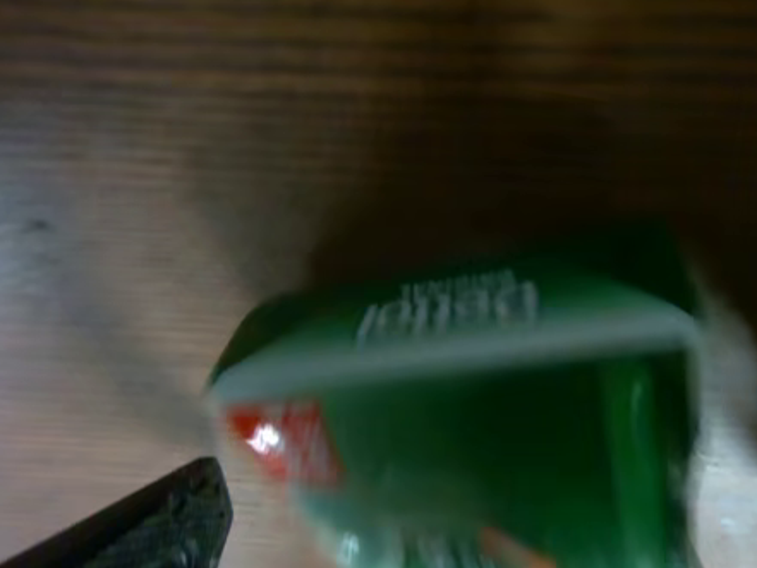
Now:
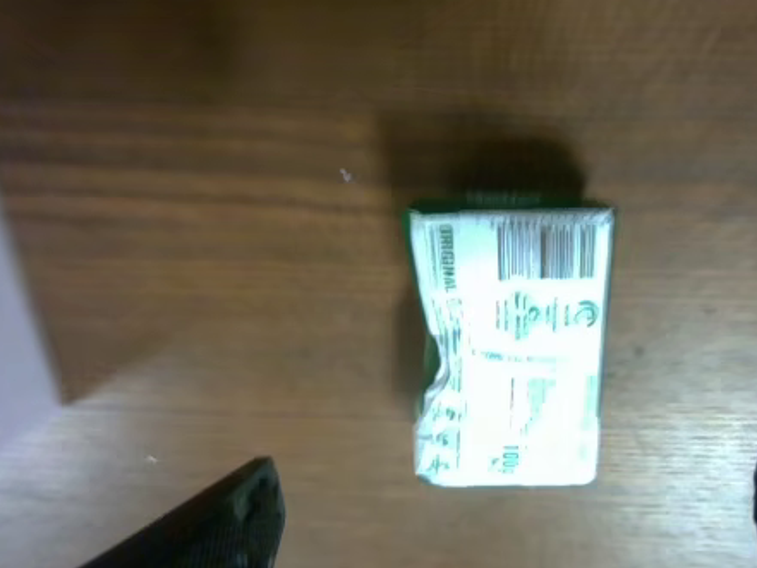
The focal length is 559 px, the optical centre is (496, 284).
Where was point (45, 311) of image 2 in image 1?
out of view
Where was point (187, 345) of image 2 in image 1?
out of view
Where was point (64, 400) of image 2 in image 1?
out of view
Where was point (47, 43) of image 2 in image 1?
out of view
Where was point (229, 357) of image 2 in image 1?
out of view
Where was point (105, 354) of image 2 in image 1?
out of view
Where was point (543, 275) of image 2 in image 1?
out of view
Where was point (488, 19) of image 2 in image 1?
out of view
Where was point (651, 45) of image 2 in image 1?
out of view
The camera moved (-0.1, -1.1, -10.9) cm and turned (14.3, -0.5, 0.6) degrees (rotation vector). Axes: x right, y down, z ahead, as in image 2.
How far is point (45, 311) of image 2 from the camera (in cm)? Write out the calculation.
Match in image 1: out of view, so can't triangulate
Depth ≈ 18.6 cm
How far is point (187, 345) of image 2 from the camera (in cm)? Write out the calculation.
Match in image 1: out of view, so can't triangulate
Depth ≈ 18.8 cm
